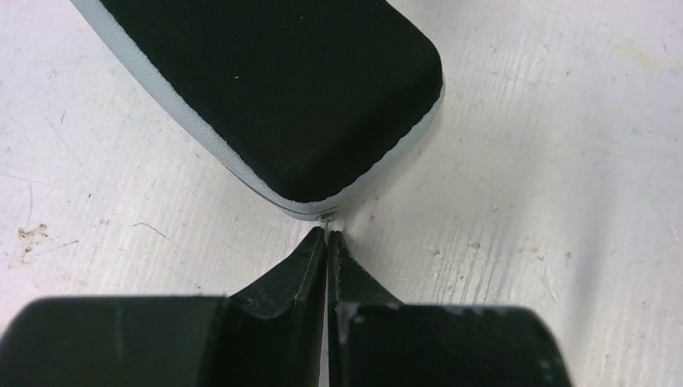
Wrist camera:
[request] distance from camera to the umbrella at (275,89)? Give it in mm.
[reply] 107
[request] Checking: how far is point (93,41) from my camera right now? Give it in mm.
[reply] 177
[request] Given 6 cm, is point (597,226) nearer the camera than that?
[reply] No
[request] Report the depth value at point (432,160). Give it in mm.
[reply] 152
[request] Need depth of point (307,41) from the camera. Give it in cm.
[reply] 11.0
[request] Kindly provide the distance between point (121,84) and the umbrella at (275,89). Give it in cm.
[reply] 11.3
